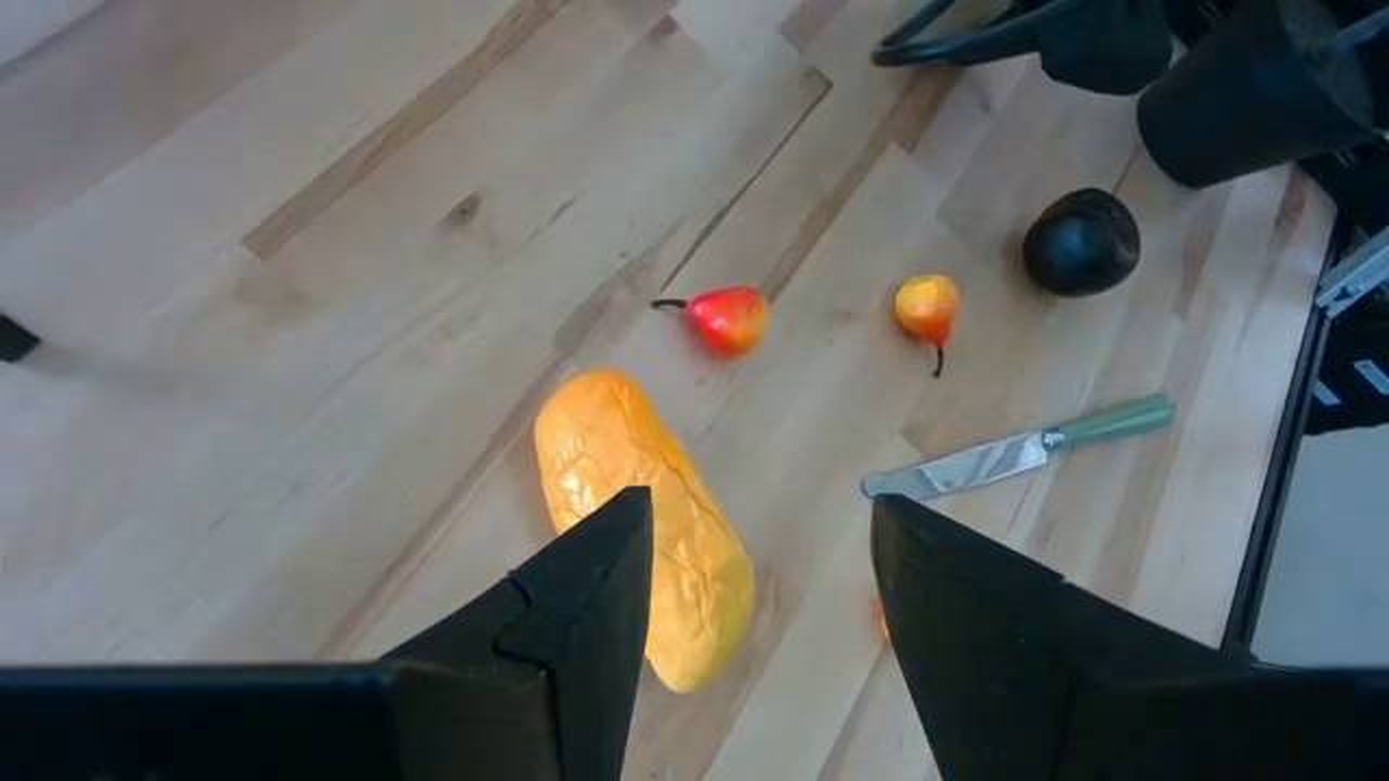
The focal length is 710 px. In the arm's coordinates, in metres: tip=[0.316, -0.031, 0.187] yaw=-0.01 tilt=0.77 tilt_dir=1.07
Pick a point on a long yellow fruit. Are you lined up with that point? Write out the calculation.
Long yellow fruit: pixel (610, 447)
Where the gripper would land if lowered vertically: (530, 582)
Offset right in the image ≈ 0.014 m
Offset up in the image ≈ 0.041 m
Image right, in the arm's axes = (cos(yaw), sin(yaw)) = (cos(-0.01), sin(-0.01)) = (1.000, -0.010)
Image up, in the arm's axes = (-sin(yaw), cos(yaw)) = (0.010, 1.000)
Move = offset right * image right + offset up * image up = 0.014 * (1.000, -0.010) + 0.041 * (0.010, 1.000) = (0.014, 0.041) m
Goal = tip + move = (0.316, -0.031) + (0.014, 0.041) = (0.330, 0.010) m
Length of the move = sqrt(0.014^2 + 0.041^2) = 0.043 m
Lined up (within 0.02 m)? 0.043 >= 0.02, so no
